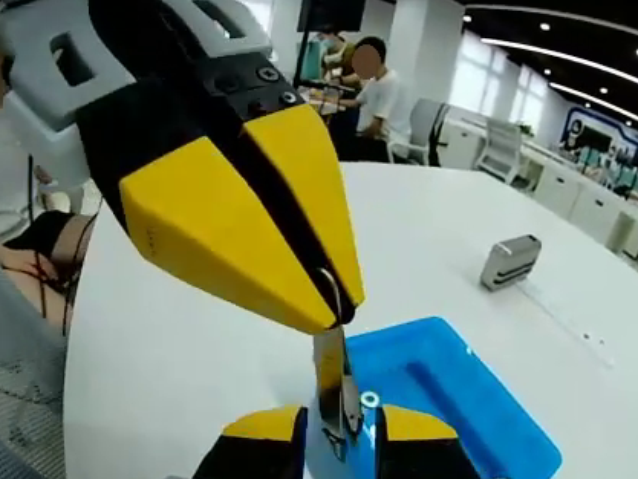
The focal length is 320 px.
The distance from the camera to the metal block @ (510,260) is 0.38 meters.
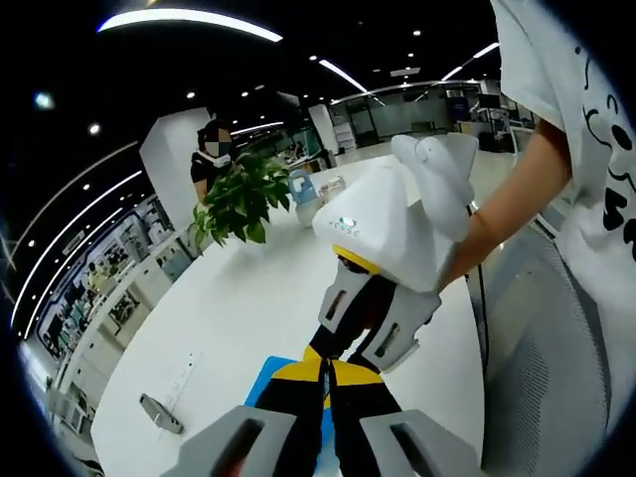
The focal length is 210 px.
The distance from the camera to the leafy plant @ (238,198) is 0.54 meters.
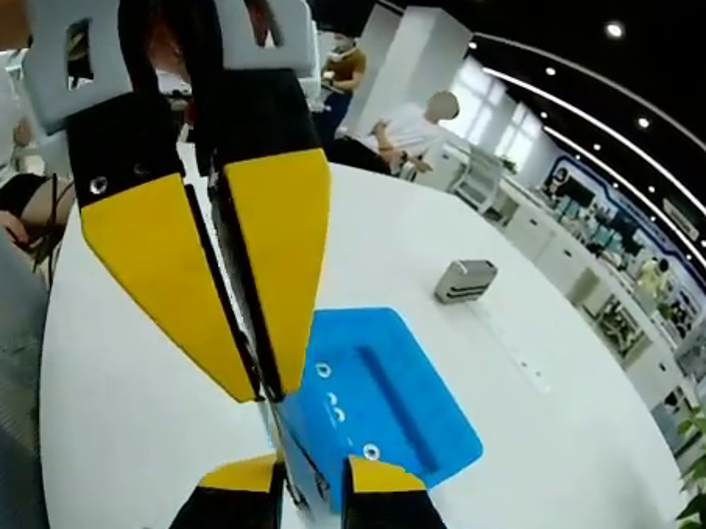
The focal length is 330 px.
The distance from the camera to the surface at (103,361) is 0.20 meters.
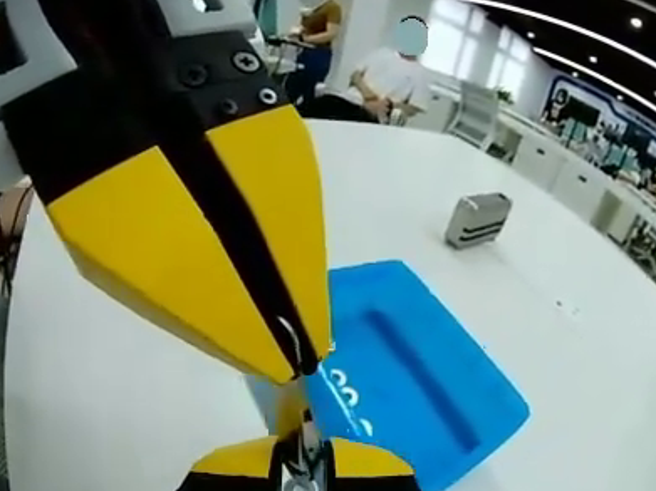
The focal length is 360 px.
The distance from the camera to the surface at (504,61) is 4.75 meters.
